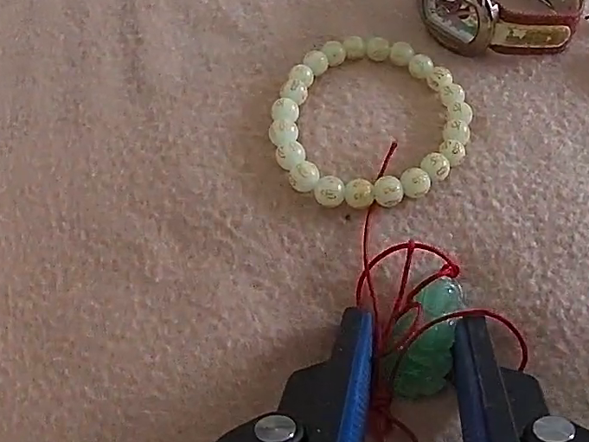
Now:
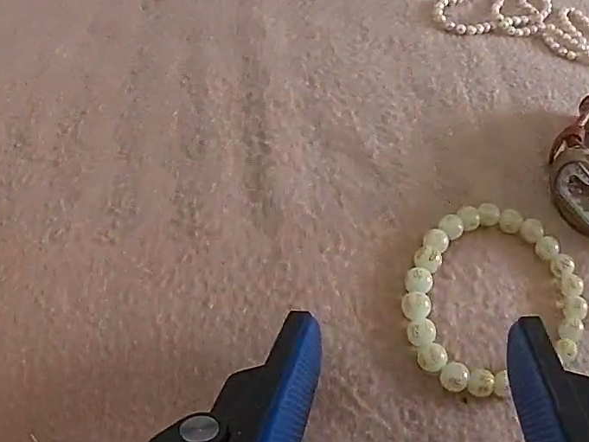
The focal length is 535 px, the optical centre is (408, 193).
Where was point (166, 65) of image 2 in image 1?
[53, 5]
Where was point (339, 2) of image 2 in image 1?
out of view
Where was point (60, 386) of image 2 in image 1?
out of view
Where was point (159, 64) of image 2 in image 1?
[47, 6]
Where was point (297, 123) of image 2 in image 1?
[167, 16]
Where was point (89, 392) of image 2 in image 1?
out of view
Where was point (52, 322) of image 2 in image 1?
out of view
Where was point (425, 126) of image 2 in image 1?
out of view
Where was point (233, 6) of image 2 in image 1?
out of view
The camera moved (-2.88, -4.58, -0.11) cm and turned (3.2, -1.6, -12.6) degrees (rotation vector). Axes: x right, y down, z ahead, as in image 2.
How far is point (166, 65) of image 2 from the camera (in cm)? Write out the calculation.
In image 1: (53, 5)
Lens distortion: too large to triangulate
Depth by eye ≈ 17.5 cm
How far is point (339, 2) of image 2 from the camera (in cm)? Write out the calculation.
In image 1: out of view, so can't triangulate
Depth by eye ≈ 21.4 cm
